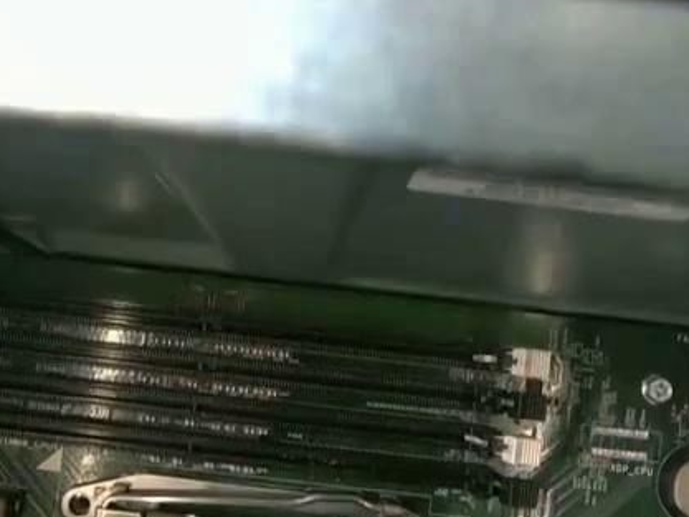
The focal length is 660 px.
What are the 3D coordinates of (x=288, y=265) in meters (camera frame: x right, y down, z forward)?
(-0.013, 0.002, 0.152)

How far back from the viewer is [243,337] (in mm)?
169

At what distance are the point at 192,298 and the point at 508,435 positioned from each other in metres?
0.09

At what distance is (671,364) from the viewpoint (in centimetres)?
17.8

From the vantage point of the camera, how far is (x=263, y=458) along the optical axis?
0.541 ft

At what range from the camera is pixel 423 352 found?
6.73 inches

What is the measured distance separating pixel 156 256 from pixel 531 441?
0.11 m

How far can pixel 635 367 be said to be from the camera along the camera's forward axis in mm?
177

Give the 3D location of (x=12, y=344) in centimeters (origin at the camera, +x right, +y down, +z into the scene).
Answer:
(-8.7, 2.2, 16.3)

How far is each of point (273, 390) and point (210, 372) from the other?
0.02 metres

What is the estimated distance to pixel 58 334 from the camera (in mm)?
165

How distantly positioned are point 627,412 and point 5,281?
16.8 cm

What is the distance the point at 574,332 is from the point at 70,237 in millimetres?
130

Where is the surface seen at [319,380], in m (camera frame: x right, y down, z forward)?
(-0.007, 0.032, 0.168)

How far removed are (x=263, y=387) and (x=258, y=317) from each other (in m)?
0.02

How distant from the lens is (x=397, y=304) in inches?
6.80

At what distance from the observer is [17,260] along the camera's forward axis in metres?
0.17

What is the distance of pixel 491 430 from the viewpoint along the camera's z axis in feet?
0.55
